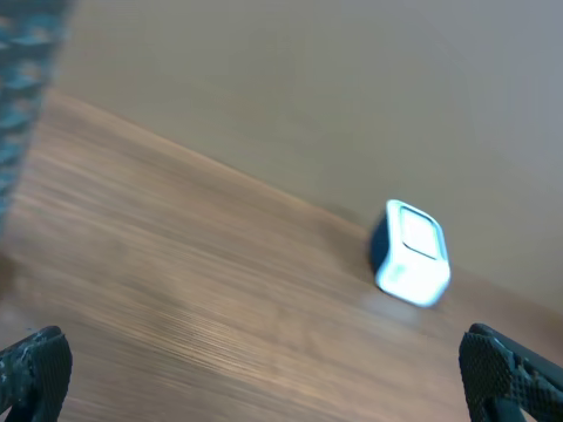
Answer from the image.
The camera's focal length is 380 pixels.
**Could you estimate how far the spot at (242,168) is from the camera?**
Roughly 63.1 centimeters

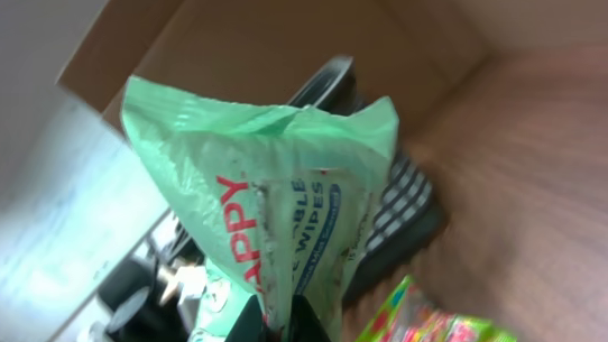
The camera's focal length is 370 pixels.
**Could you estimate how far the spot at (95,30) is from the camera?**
Roughly 87.0 centimeters

